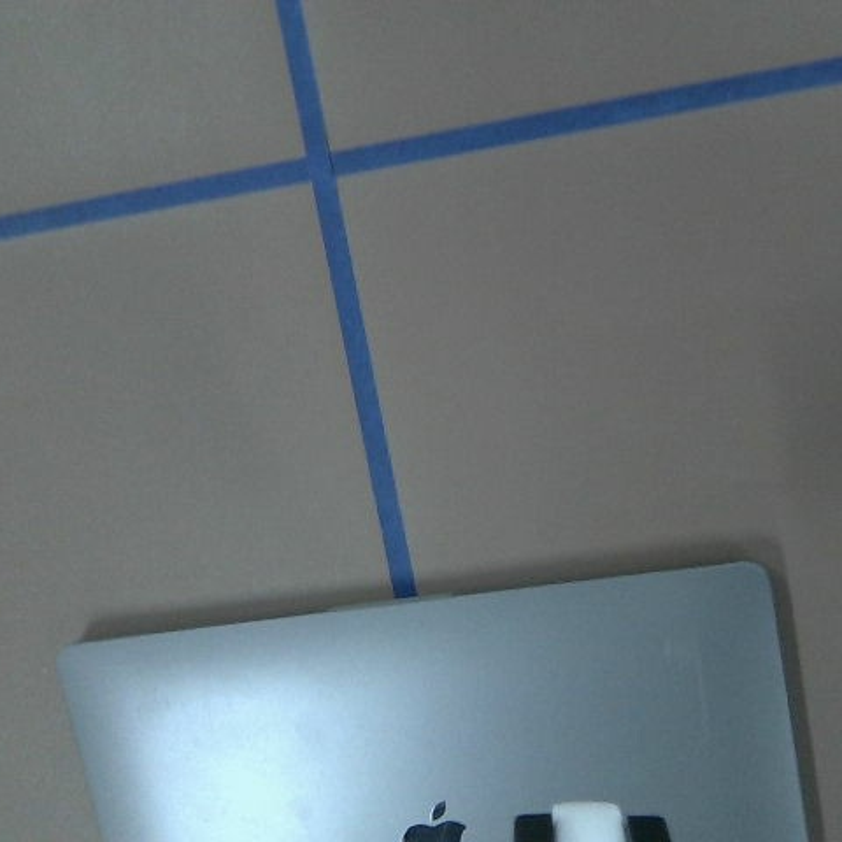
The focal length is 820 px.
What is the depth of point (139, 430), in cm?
35.1
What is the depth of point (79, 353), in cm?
34.8
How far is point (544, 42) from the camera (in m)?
0.32
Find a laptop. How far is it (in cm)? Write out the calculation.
Position in the image: (421, 720)
Edges: (89, 779), (786, 700)
Span in the image = √((786 - 89)² + (779 - 700)²) = 701 px
Real span ≈ 30.8 cm
Distance from the camera = focal length · real span / span in the image = 820 · 30.8 / 701 = 36.0 cm
